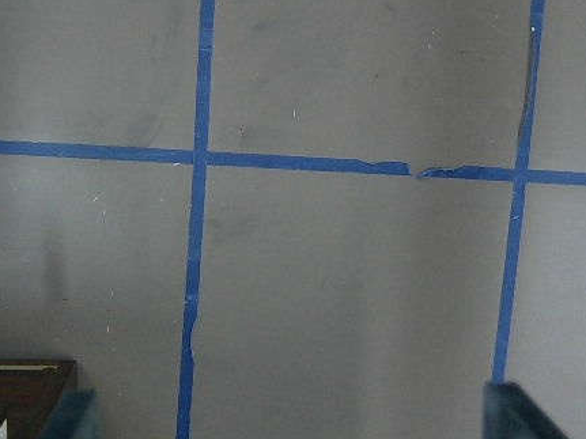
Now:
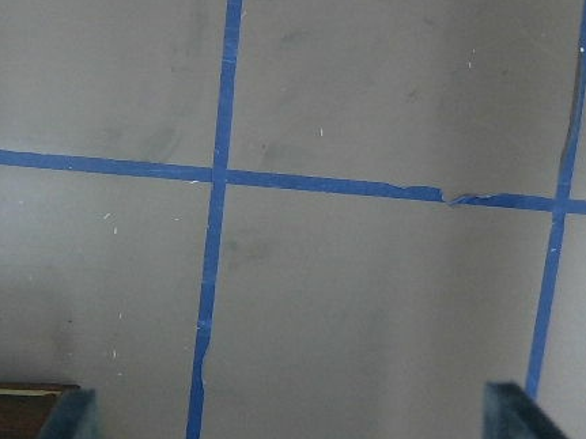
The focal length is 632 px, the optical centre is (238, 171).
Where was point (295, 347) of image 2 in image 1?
[277, 317]
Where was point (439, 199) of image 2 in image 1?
[407, 172]
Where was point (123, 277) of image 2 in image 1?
[112, 256]
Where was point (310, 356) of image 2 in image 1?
[292, 325]
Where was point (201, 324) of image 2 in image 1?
[189, 298]
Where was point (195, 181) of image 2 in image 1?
[177, 163]
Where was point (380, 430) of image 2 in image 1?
[360, 393]
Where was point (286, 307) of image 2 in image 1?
[267, 280]
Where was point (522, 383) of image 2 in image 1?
[492, 344]
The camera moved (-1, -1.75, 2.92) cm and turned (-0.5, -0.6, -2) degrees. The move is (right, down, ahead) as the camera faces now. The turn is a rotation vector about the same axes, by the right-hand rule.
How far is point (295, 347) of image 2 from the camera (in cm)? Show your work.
In image 1: (277, 317)
Lens distortion: small
Corrected for the turn = (277, 317) rotated by (0.5, 0.6, 2) degrees = (279, 313)
Shift in y = 313 − 347 = -34 px
Pixels from centre = 313 − 171 = 142 px
Depth = (focal length × move down − pixels from centre × move ahead) / shift = (632 × (-1.75) − 142 × 2.92) / (-34) = (-1106 − 414.64) / (-34) = -1520.64 / (-34) = 44.7 cm
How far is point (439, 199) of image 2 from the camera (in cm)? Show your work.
In image 1: (407, 172)
Lens distortion: small
Corrected for the turn = (407, 172) rotated by (0.5, 0.6, 2) degrees = (414, 173)
Shift in y = 173 − 199 = -26 px
Pixels from centre = 173 − 171 = 2 px
Depth = (focal length × move down − pixels from centre × move ahead) / shift = (632 × (-1.75) − 2 × 2.92) / (-26) = (-1106 − 5.84) / (-26) = -1111.84 / (-26) = 42.8 cm
